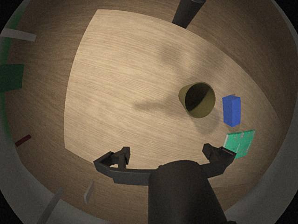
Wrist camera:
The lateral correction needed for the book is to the right.
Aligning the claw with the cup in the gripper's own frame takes 4.7 in right and 1.9 in up.
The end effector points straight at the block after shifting 9.4 in right and 0.9 in up.
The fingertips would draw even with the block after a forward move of 5.3 in.
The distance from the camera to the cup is 11.5 in.
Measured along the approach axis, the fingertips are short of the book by 6.6 in.
